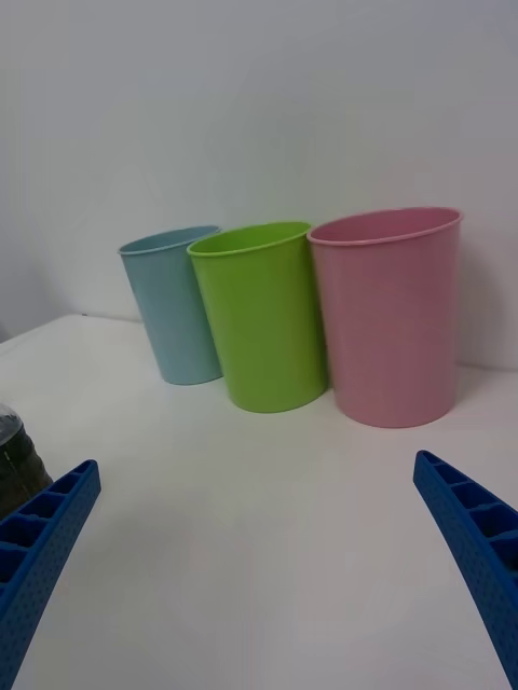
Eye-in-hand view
(1) What's the range from the camera to the spot at pixel 118,166?
Solution: 81.5 cm.
(2) What depth does the camera see the spot at pixel 410,91 at?
Solution: 47.9 cm.
(3) Who is nearer to the camera, the spot at pixel 69,136 or the spot at pixel 131,327?
Solution: The spot at pixel 69,136.
(4) Which is more close to camera, the spot at pixel 33,475 or the spot at pixel 425,594?
Solution: The spot at pixel 425,594.
